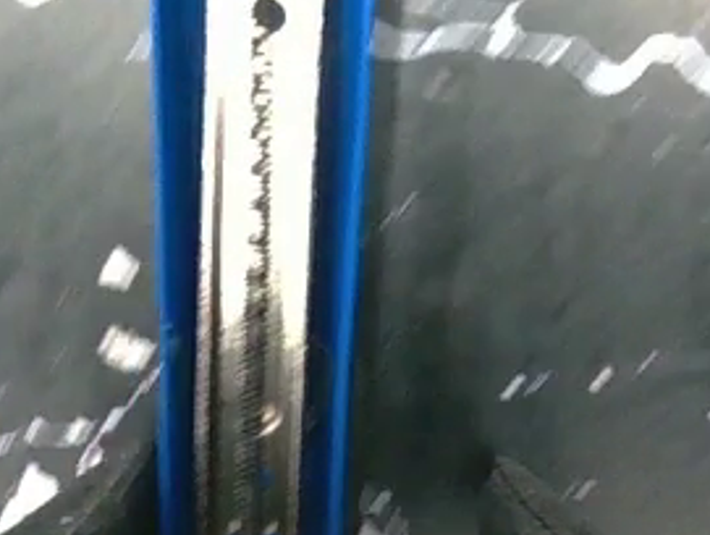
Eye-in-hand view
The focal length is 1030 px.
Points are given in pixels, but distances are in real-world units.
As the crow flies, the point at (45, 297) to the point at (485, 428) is 6.6 centimeters.
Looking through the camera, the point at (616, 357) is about 14.6 centimeters away.
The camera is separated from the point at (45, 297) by 14.6 centimeters.
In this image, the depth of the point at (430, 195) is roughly 14.2 centimeters.
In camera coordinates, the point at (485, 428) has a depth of 14.9 centimeters.
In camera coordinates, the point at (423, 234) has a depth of 14.3 centimeters.
